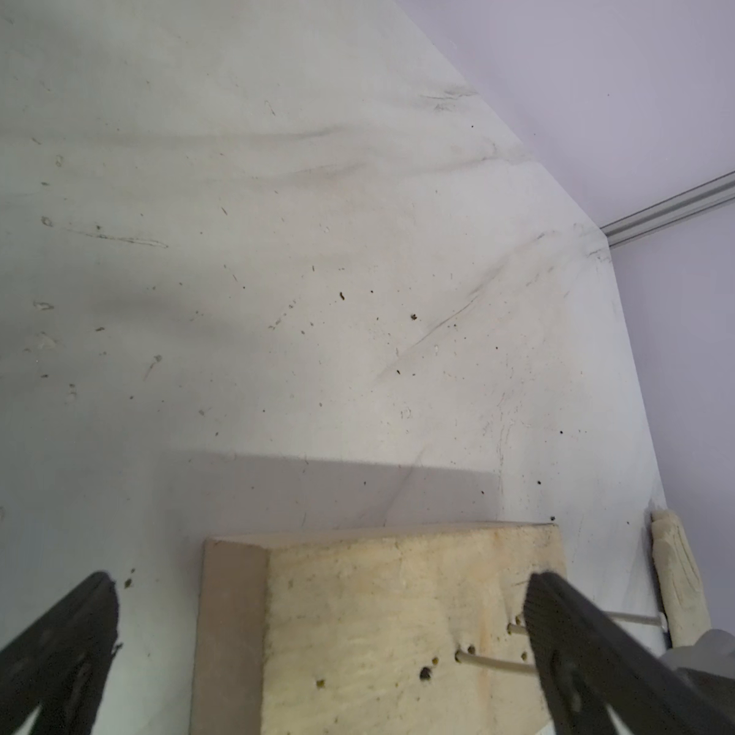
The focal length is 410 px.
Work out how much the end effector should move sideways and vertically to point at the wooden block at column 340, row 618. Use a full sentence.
The in-plane displacement between the gripper axis and the wooden block at column 340, row 618 amounts to 0.3 cm to the right and 3.4 cm down.
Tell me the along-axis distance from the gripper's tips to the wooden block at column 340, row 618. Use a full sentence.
The axial distance from the jaws to the wooden block at column 340, row 618 is 1.7 cm.
